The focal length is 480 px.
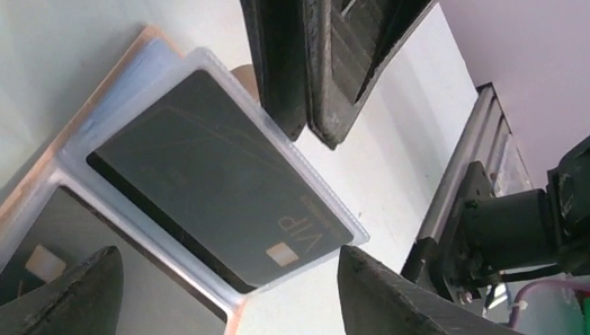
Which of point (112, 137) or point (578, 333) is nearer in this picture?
point (112, 137)

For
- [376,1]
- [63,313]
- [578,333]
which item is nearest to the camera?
[63,313]

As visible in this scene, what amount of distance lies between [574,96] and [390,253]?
0.46 m

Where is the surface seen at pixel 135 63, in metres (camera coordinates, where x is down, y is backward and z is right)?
(-0.042, -0.190, -0.064)

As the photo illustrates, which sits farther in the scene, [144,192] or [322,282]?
[322,282]

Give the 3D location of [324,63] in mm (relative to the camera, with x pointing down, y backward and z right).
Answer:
(-28, -137, 8)

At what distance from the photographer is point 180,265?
177 millimetres

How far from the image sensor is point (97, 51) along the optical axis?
0.606 feet

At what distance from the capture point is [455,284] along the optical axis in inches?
14.96

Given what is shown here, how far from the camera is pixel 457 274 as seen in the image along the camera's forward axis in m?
0.39

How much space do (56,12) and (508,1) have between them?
60.7 centimetres

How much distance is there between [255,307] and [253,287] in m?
0.02

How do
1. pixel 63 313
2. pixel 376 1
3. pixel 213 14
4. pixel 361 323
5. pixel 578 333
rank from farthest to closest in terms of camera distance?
pixel 578 333
pixel 213 14
pixel 376 1
pixel 361 323
pixel 63 313

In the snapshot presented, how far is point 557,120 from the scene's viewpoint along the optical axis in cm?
68.7

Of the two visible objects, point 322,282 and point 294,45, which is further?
point 322,282

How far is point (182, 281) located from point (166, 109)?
67mm

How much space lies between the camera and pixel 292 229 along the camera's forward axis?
176 mm

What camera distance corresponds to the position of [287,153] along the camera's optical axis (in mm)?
156

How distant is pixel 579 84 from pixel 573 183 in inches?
13.00

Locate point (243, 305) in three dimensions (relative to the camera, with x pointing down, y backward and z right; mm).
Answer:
(60, -207, -23)

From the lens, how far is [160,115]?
0.486 ft

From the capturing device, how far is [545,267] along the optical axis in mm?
411
